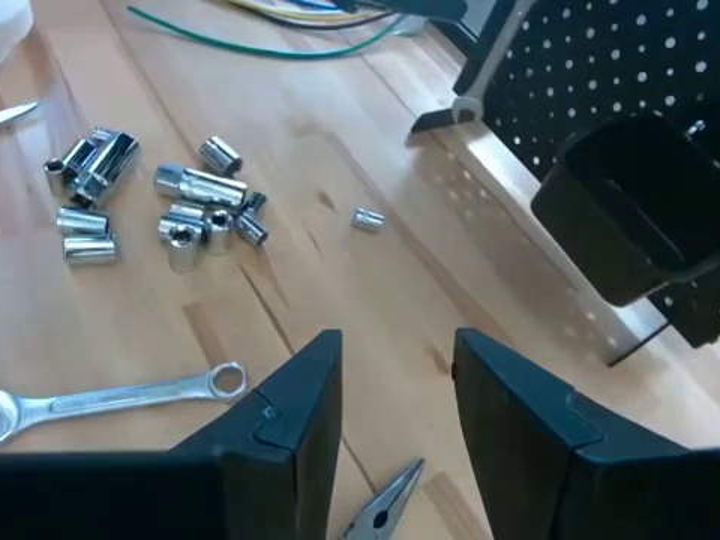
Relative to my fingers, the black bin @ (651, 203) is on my right.
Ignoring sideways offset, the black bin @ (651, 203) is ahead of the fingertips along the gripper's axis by 22.9 cm.
